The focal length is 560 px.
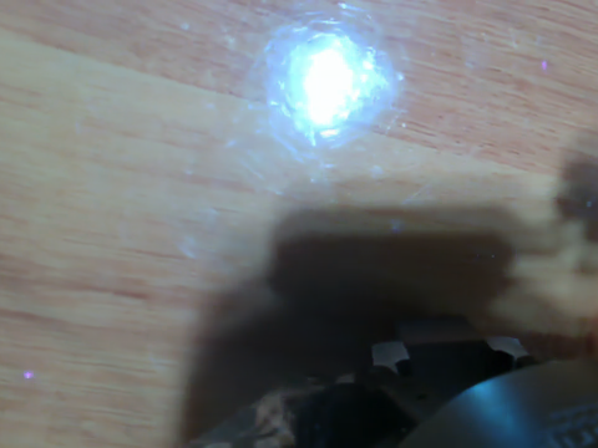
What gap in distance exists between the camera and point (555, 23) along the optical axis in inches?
8.29

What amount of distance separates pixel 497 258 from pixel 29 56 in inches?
7.61

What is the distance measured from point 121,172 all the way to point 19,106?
0.04m

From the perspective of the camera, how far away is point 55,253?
225 millimetres

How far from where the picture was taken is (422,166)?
21.8cm

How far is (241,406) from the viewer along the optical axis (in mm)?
231

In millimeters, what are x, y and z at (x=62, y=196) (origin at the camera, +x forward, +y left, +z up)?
(222, 89, 11)

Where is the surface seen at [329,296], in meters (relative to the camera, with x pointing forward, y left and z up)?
(0.225, -0.012, -0.029)

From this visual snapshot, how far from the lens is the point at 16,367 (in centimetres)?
23.1

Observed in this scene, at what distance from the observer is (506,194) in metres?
0.22

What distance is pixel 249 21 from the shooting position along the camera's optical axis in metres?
0.21

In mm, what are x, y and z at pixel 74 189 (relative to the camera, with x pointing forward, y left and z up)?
(222, 84, 13)

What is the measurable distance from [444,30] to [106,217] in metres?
0.15

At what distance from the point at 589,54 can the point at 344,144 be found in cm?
10.2

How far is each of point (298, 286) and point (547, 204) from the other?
0.345 ft

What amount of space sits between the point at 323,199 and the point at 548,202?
9.0 centimetres

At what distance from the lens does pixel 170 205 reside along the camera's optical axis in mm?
222

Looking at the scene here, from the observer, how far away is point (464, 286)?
0.22 meters
